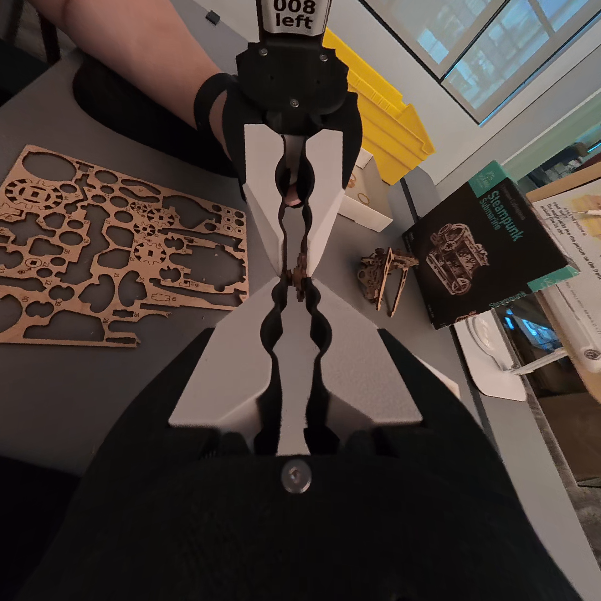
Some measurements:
Q: Estimate the true distance between the part-built model at pixel 382,275 and pixel 405,64.
A. 68.2 cm
B. 142.2 cm
C. 296.7 cm
D. 32.7 cm
A: C.
Q: How far does the part-built model at pixel 382,275 lie from the point of view of this shot?
A. 31.2 cm
B. 19.5 cm
C. 49.9 cm
A: A.
Q: For my depth test, please say which of pixel 125,154 and pixel 405,64 is the farther object.
A. pixel 405,64
B. pixel 125,154
A: A.
Q: Determine the distance from pixel 430,229 to pixel 569,452.
A. 261.4 cm
B. 177.6 cm
A: A.
Q: Between pixel 327,261 and pixel 125,154, what's the distance?
A. 47.4 cm
B. 24.6 cm
A: B.
Q: Depth check: is pixel 327,261 in front of pixel 569,452 from the camera's point of view?
A. Yes
B. No
A: A.
Q: Estimate the distance from the camera to pixel 531,482.
A. 35.2 cm
B. 72.9 cm
C. 151.1 cm
D. 17.0 cm
A: A.
